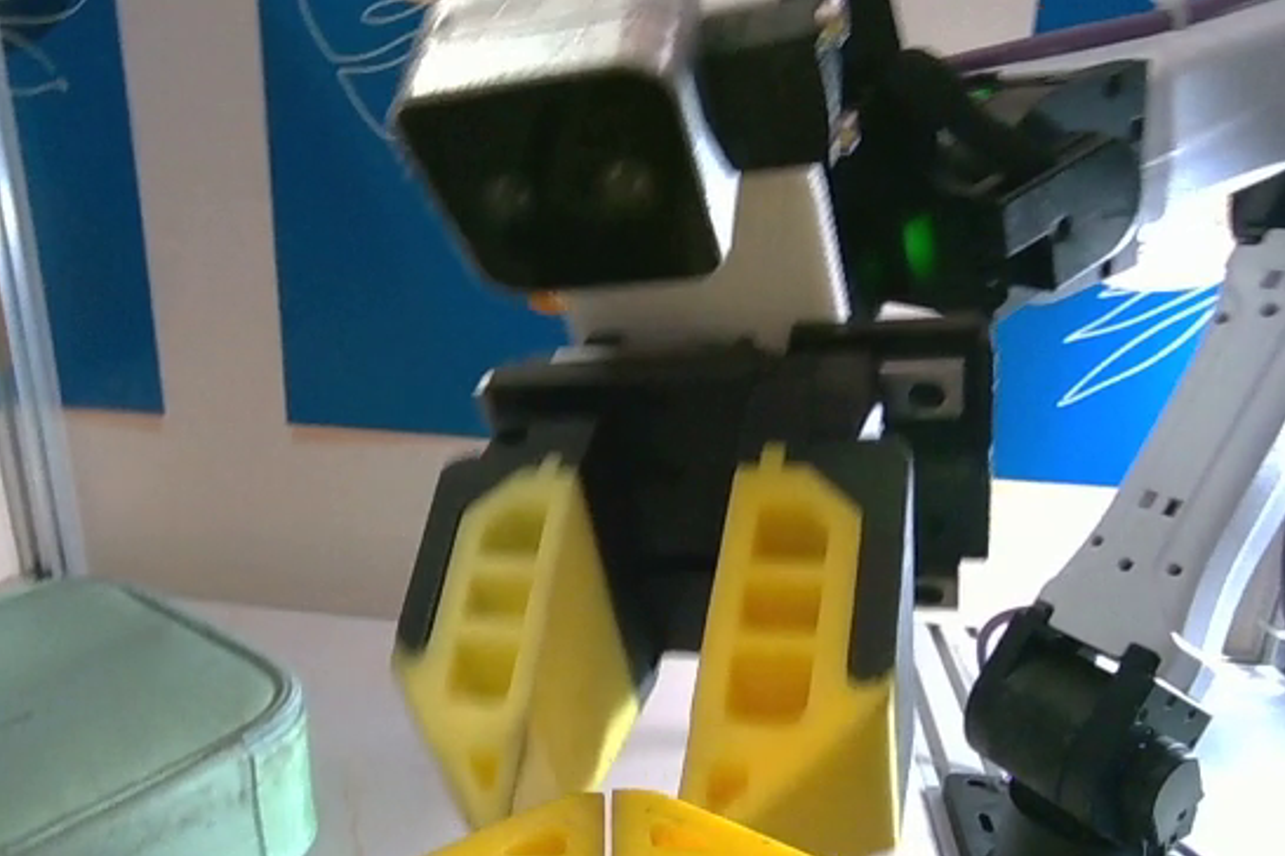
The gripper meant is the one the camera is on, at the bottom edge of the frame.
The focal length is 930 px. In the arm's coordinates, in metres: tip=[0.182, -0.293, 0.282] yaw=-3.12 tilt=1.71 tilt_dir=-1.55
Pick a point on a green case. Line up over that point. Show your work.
Green case: at (78, 770)
Going straight down, the gripper lands: below the image
Gap right in the image ≈ -0.224 m
Gap up in the image ≈ 0.255 m
Image right, in the arm's axes = (cos(yaw), sin(yaw)) = (cos(-3.12), sin(-3.12)) = (-1.000, -0.022)
Image up, in the arm's axes = (-sin(yaw), cos(yaw)) = (0.022, -1.000)
Move = gap right * image right + gap up * image up = -0.224 * (-1.000, -0.022) + 0.255 * (0.022, -1.000) = (0.230, -0.250) m
Goal = tip + move = (0.182, -0.293) + (0.230, -0.250) = (0.412, -0.543) m
Distance to move = sqrt(0.230^2 + (-0.250)^2) = 0.340 m
Lined up before moving (within 0.02 m)? 0.340 >= 0.02, so no
